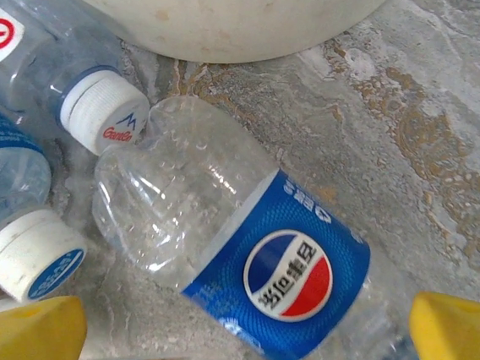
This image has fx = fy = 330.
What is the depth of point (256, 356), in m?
0.150
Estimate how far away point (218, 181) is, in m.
0.103
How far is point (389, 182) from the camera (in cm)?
15.4
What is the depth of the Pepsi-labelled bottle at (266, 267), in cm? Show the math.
Real size ≈ 5.1 cm
Edge pixels: (219, 321), (321, 205)
Size in pixels = √((321 - 219)² + (321 - 205)²) = 154 px
Distance from the camera = focal length × real size / size in pixels = 330 × 5.1 / 154 = 10.9 cm
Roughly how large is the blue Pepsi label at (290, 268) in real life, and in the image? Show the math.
Real size ≈ 4.9 cm
Edge pixels: (237, 336), (332, 217)
Size in pixels = √((332 - 237)² + (336 - 217)²) = 152 px
